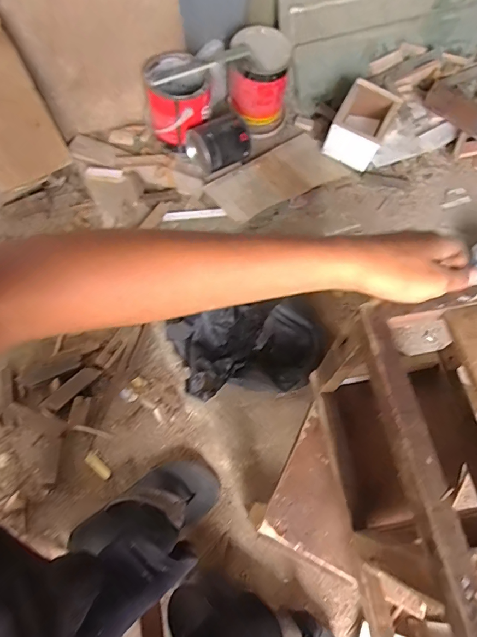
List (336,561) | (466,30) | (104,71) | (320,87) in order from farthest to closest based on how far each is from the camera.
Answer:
(466,30) → (320,87) → (104,71) → (336,561)

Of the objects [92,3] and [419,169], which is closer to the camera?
[92,3]

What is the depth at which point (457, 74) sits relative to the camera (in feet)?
3.89

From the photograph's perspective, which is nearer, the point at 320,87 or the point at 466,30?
the point at 320,87

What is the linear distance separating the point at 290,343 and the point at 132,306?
0.52m

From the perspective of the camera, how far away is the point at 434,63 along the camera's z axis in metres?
1.15

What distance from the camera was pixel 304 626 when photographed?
60.8 cm

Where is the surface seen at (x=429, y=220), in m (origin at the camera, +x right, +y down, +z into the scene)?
(0.480, -0.246, 0.992)

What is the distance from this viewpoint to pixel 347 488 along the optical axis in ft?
1.73

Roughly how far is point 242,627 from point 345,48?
1.30 metres

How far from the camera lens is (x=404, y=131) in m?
1.10

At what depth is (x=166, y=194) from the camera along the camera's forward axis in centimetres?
96.1

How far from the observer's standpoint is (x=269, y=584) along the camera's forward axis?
688 millimetres

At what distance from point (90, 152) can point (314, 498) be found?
89.0 cm

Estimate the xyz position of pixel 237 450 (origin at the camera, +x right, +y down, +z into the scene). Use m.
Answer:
(-0.002, 0.251, 0.754)

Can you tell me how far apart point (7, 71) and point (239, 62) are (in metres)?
0.49

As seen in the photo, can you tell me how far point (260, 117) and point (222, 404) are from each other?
79.0cm

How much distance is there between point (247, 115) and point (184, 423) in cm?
83.1

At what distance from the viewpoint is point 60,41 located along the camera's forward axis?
2.886ft

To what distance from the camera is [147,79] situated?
93.5 cm

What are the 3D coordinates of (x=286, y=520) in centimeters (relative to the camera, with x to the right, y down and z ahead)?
(6.2, 26.2, 51.2)

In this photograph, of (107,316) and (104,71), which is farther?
(104,71)

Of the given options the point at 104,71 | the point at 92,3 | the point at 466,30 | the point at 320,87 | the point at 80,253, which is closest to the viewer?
the point at 80,253
